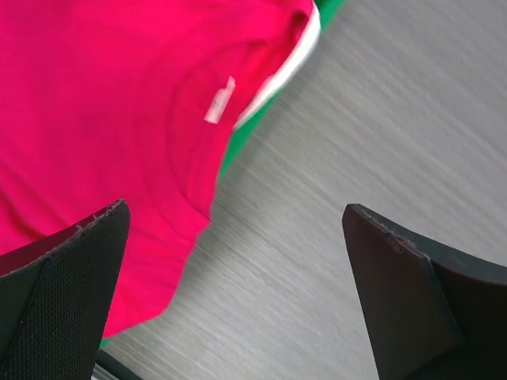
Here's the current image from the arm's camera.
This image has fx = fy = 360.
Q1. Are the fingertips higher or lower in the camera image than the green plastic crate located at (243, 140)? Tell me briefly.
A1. In the camera image, the fingertips appear lower than the green plastic crate located at (243, 140).

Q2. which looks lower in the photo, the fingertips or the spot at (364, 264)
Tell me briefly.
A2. The spot at (364, 264) is lower in the photo.

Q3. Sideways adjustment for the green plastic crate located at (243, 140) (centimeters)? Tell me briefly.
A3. Maybe 0.1 centimeters to the right.

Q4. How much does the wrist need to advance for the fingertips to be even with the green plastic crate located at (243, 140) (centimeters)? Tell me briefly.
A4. About 10.9 centimeters along the axis.

